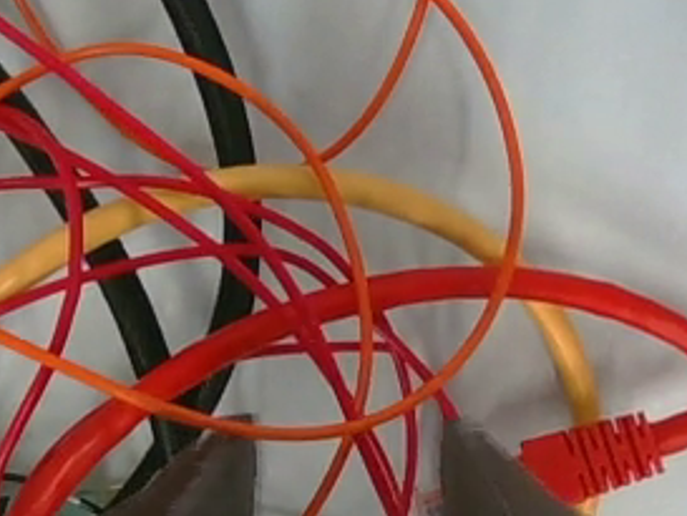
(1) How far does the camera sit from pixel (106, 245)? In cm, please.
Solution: Close to 16.2 cm.
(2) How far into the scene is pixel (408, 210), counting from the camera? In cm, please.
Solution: I'd estimate 16.3 cm.
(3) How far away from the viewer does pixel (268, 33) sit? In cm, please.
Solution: Somewhere near 17.2 cm.
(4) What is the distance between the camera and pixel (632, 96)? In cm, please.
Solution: 17.0 cm, roughly.
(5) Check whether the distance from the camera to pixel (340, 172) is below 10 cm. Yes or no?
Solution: no
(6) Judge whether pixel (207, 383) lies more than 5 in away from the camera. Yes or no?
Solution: yes
